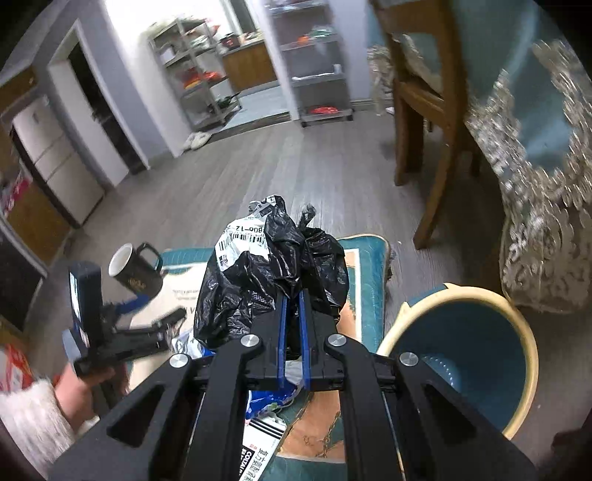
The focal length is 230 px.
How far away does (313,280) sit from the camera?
0.142 m

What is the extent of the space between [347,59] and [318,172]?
88.3 centimetres

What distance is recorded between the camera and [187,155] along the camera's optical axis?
5.596ft

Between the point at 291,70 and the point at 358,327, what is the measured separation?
1493 mm

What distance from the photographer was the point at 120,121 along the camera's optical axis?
4.776 feet

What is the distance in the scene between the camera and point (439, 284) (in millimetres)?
514

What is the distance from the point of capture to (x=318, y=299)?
13.8cm

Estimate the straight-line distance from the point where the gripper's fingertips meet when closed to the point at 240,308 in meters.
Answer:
0.037

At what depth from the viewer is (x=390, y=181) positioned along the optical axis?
0.811m

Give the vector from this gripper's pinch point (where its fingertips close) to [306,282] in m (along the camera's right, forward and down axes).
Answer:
(0.008, 0.015, -0.011)

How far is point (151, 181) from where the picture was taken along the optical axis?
161.9 centimetres

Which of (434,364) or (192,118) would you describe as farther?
(192,118)

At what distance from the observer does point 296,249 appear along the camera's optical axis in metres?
0.147

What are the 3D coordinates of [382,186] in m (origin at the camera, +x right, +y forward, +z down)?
(0.341, 0.807, -0.213)

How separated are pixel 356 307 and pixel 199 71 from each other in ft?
7.292

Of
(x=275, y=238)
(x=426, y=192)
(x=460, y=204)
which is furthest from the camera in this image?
(x=426, y=192)

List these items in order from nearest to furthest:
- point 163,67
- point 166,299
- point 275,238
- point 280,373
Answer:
point 280,373, point 275,238, point 166,299, point 163,67

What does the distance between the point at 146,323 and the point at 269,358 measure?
467mm

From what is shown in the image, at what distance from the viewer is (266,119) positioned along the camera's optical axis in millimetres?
1677

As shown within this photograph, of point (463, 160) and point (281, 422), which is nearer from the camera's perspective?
point (281, 422)

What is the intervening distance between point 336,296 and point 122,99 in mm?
2327

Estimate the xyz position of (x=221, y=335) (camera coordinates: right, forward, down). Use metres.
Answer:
(-0.046, 0.133, 0.060)

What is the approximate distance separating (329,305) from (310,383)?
0.072 meters

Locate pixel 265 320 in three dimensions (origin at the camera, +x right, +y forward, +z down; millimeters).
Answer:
(-12, 97, 35)

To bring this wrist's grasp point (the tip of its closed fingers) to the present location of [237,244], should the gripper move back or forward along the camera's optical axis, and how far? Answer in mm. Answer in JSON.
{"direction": "forward", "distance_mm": 37}

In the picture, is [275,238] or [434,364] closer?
[275,238]

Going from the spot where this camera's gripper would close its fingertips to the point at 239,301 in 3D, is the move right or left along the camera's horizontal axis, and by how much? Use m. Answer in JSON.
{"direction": "left", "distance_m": 0.036}
